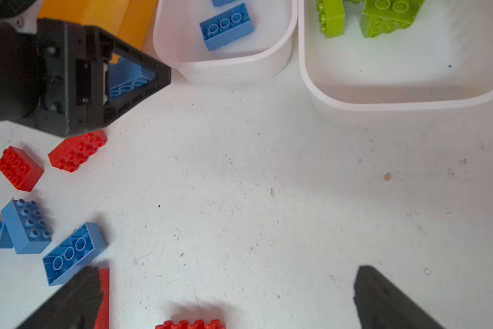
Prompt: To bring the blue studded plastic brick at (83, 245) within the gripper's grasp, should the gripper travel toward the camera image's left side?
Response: yes

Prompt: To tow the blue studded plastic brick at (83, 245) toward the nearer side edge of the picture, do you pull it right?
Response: no

